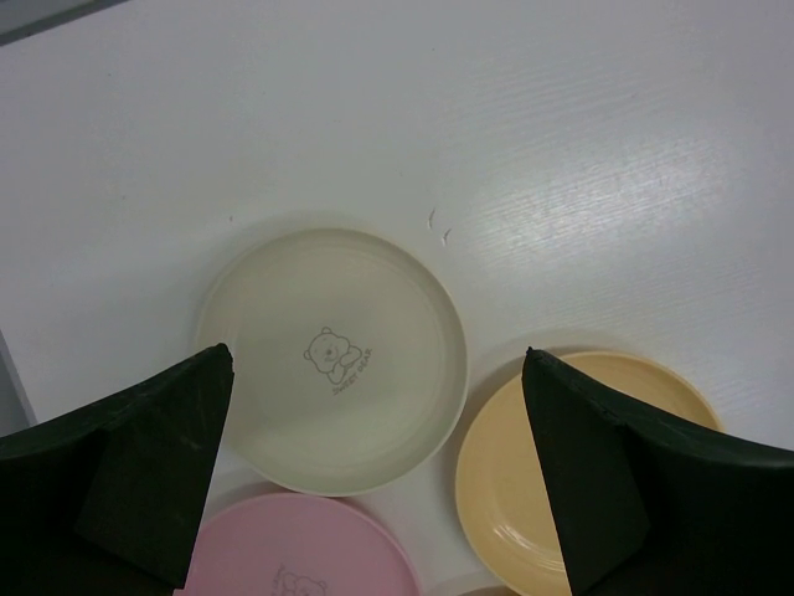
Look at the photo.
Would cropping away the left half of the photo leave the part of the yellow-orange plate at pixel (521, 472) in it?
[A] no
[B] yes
B
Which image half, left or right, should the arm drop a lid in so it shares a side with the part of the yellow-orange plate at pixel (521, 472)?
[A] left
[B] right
B
